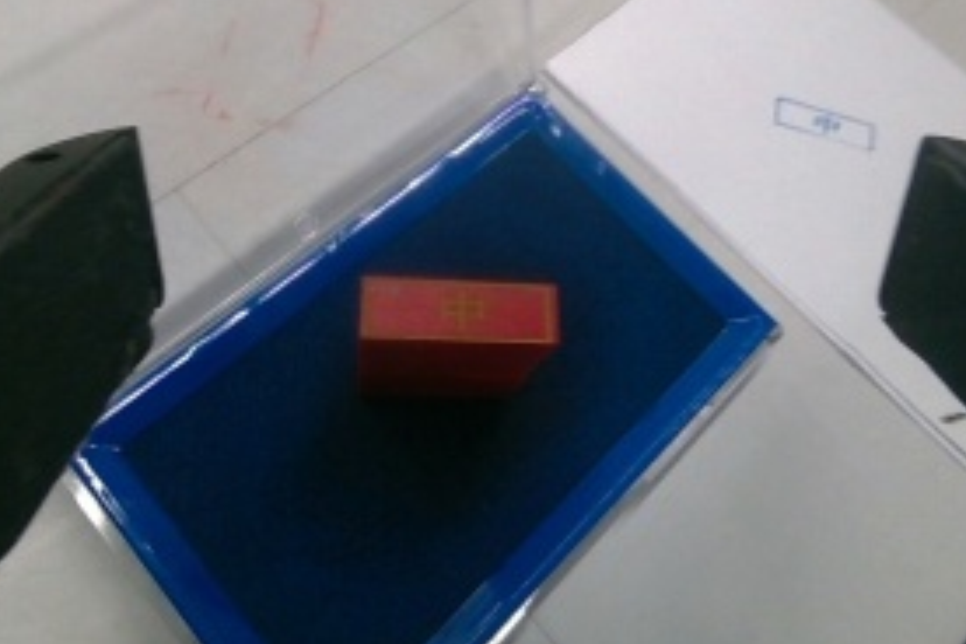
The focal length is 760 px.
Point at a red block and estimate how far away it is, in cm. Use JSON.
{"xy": [456, 334], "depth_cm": 12.2}
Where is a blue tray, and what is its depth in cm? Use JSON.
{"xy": [341, 519], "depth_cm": 14.7}
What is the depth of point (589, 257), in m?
0.175
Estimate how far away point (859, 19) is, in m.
0.238
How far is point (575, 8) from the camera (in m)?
0.224
